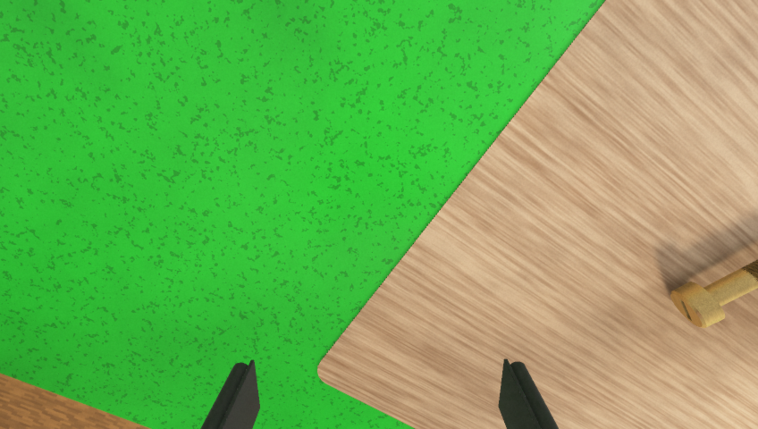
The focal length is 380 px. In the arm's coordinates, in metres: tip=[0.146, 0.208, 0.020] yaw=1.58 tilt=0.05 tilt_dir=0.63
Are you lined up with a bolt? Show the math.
Bolt: pixel (714, 295)
Going straight down, the gripper lands at: (374, 272)
Offset right in the picture: about 0.150 m
Offset up in the picture: about -0.007 m
Picture right, in the arm's axes = (cos(yaw), sin(yaw)) = (cos(1.58), sin(1.58)) = (-0.009, 1.000)
Picture up, in the arm's axes = (-sin(yaw), cos(yaw)) = (-1.000, -0.009)
Move = offset right * picture right + offset up * picture up = 0.150 * (-0.009, 1.000) + (-0.007) * (-1.000, -0.009) = (0.006, 0.150) m
Goal = tip + move = (0.146, 0.208) + (0.006, 0.150) = (0.152, 0.358) m
Length of the move = sqrt(0.006^2 + 0.150^2) = 0.150 m
Lined up (within 0.02 m)? 0.150 >= 0.02, so no
